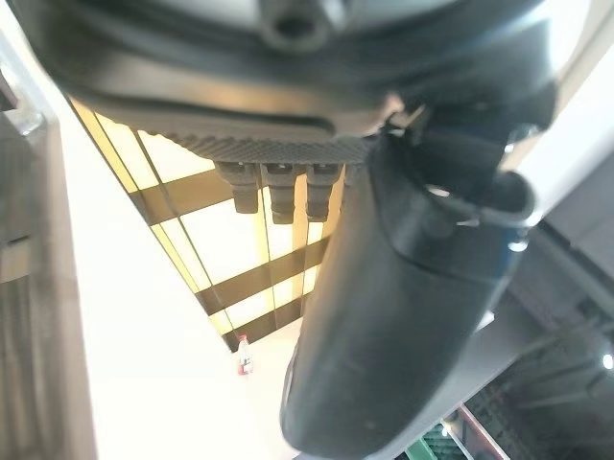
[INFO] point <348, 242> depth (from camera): 6.4cm
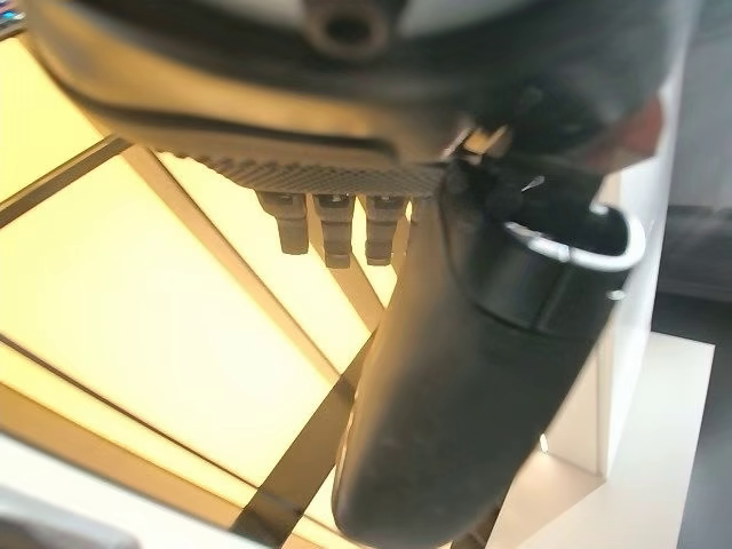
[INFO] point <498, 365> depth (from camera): 7.2cm
